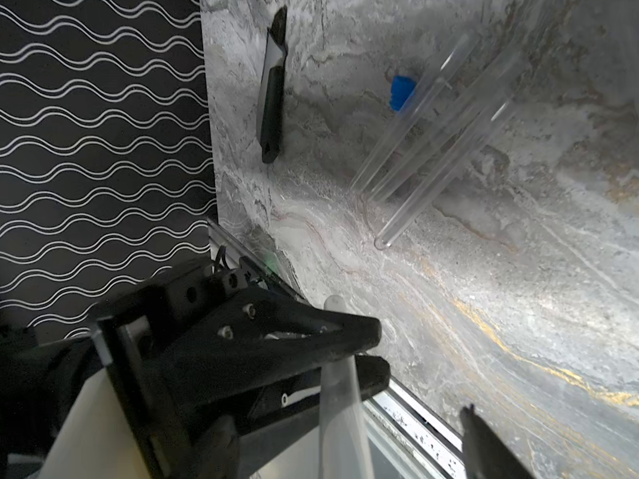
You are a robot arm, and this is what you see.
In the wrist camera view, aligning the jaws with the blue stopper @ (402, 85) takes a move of 3.3 centimetres to the right and 8.1 centimetres up.
